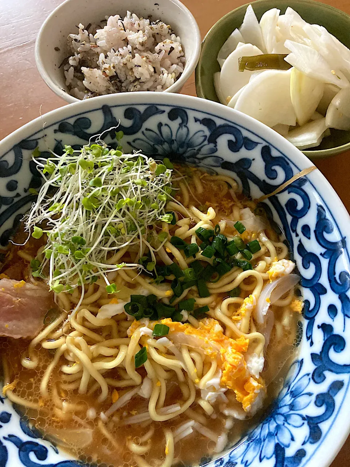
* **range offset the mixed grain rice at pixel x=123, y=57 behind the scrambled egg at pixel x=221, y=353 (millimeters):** 72
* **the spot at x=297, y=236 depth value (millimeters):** 378
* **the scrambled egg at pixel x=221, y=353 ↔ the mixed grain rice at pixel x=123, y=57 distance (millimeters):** 228
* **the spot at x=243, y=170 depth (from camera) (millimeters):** 390
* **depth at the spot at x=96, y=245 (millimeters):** 362
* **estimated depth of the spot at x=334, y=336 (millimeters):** 347
